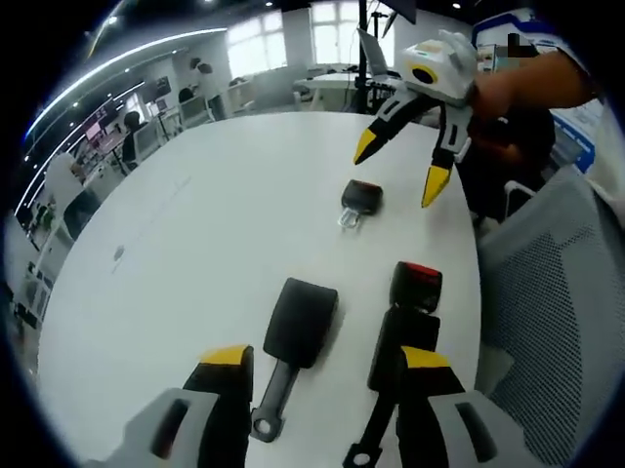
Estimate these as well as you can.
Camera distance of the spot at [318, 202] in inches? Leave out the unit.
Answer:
11.3
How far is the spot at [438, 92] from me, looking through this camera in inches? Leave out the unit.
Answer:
6.0
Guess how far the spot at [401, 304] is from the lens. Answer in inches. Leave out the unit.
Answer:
6.9
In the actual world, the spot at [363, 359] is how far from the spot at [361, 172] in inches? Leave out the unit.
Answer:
11.3
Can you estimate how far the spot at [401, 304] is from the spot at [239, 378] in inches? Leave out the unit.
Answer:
6.0
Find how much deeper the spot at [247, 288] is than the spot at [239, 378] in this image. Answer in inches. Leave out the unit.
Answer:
5.5
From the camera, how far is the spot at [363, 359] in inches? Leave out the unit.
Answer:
6.4
